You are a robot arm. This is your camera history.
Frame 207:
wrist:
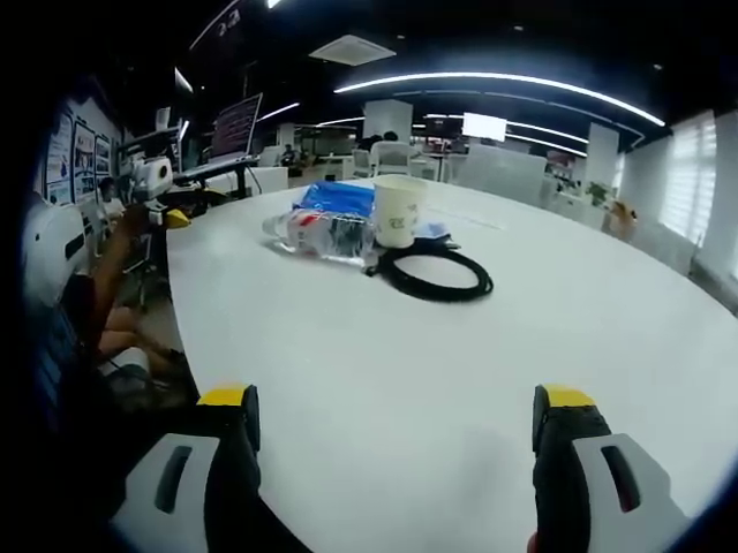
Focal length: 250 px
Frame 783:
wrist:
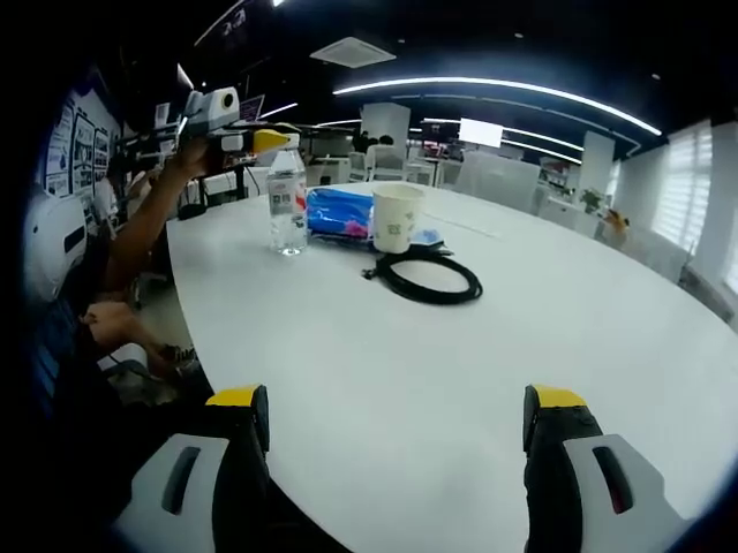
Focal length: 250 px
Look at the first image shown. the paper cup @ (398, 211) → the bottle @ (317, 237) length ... 11 cm
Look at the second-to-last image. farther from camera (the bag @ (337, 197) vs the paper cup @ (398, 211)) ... the bag
